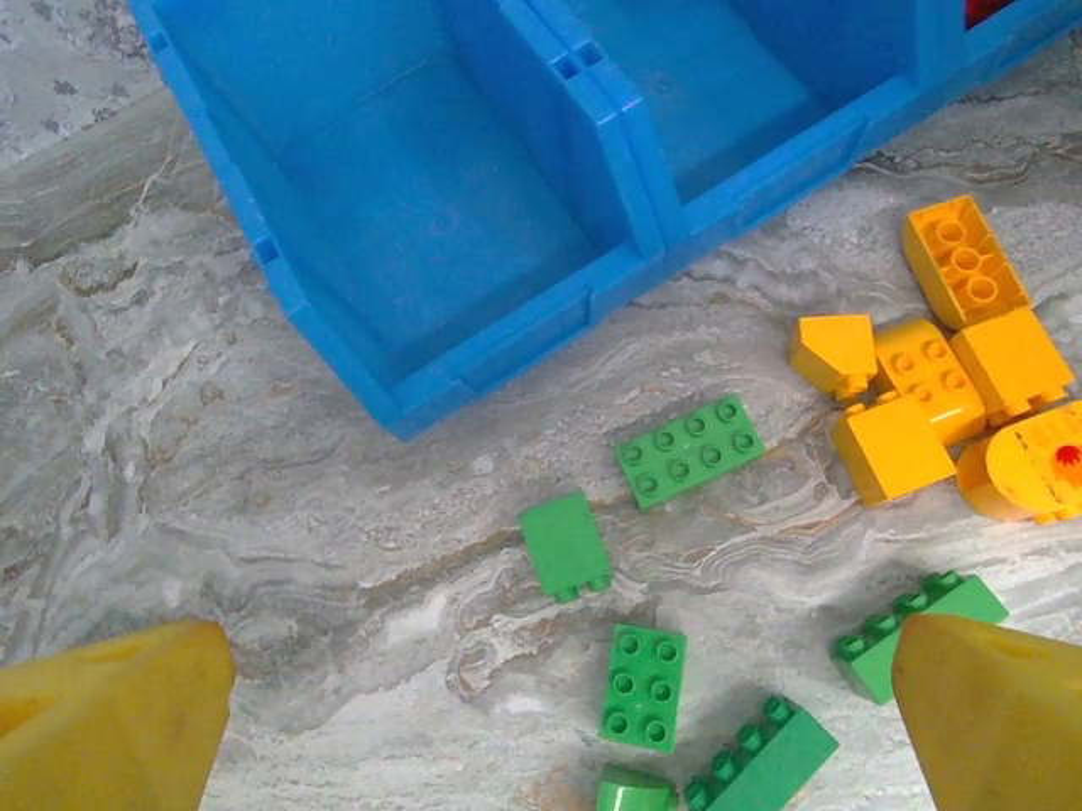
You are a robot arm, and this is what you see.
Q1. To move the dark green plastic lego brick at (707, 443) off the picture by the shortest route, should it be slid left or right?
A1. right

Q2. A person stands in front of the camera, facing it. Which of their hands, right or left, is farther from the dark green plastic lego brick at (707, 443)?
A2. right

